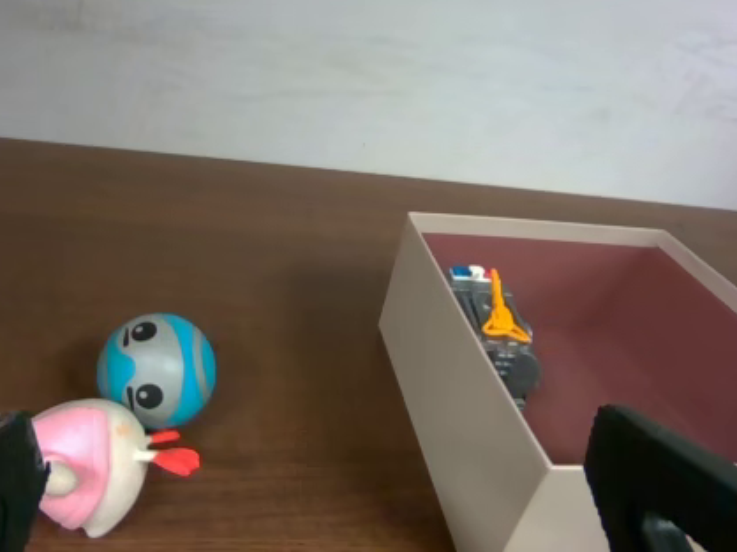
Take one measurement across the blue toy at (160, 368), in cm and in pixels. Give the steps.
Real span: about 5.6 cm
Edges: (113, 335), (206, 401)
Span in the image = sqrt((206 - 113)^2 + (401 - 335)^2) = 114 px
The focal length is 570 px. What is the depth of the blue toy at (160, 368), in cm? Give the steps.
Distance from the camera = focal length * real span / span in the image = 570 * 5.6 / 114 = 28.0 cm
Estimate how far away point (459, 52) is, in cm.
58.9
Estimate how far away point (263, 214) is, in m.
0.53
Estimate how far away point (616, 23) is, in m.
0.59
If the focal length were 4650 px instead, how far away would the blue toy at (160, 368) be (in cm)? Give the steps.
Distance from the camera = focal length * real span / span in the image = 4650 * 5.6 / 114 = 228.4 cm
